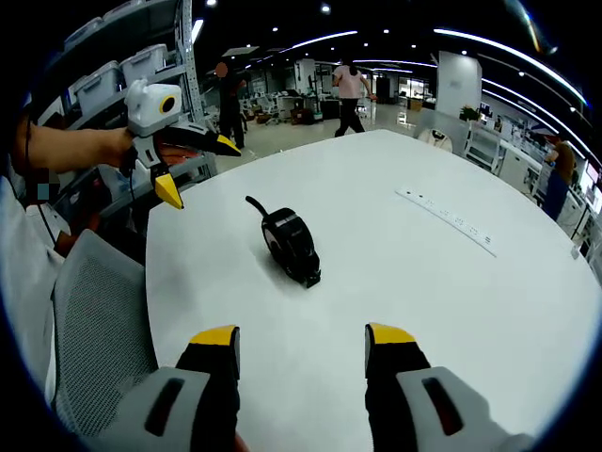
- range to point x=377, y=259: 11.8 in
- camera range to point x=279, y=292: 10.6 in
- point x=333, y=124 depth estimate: 157.5 in
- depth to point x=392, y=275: 10.7 in
